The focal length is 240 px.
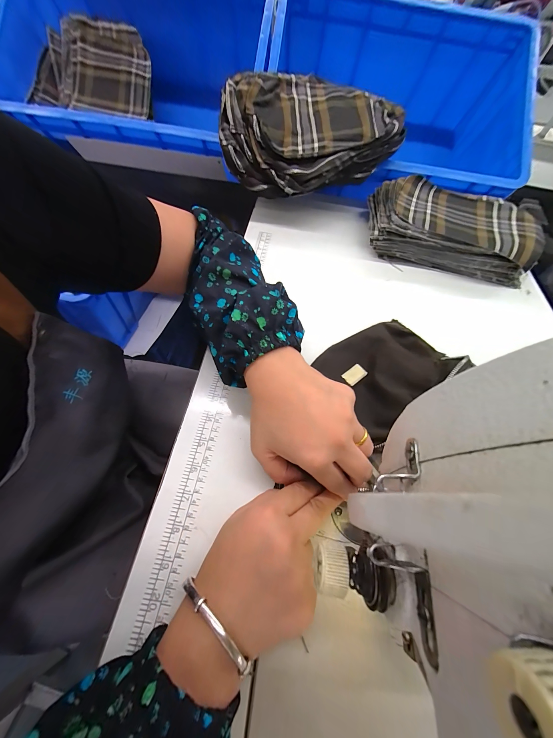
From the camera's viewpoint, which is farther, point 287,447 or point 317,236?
point 317,236

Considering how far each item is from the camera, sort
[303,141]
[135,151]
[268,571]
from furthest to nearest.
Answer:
[135,151] → [303,141] → [268,571]

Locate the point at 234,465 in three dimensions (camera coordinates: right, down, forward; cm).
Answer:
(-4.3, 10.0, 24.4)

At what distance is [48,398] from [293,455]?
0.801 ft

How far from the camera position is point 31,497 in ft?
0.71

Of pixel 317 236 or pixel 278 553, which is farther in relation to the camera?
pixel 317 236

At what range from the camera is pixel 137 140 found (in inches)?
18.12

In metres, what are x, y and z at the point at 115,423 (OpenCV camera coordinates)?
(-0.210, 0.071, 0.306)

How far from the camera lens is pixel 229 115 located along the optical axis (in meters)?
0.38

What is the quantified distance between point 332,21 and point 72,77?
55.3 cm

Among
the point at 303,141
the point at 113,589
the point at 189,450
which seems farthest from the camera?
the point at 303,141

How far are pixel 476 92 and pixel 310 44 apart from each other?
0.43 meters

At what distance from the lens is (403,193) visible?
1.416 ft

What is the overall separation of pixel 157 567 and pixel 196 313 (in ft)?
0.76

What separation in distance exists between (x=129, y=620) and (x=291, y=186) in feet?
1.83

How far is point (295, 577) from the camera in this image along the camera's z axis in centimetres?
15.4

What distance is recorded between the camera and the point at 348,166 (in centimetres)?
41.3

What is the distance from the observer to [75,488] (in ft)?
0.83

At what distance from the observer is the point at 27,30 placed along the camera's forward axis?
1.538 ft

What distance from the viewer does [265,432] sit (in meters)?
0.20

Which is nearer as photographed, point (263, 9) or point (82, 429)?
point (82, 429)

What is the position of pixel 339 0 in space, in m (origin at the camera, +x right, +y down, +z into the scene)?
(0.120, -0.699, 0.447)

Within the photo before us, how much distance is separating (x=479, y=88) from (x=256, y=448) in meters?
1.00
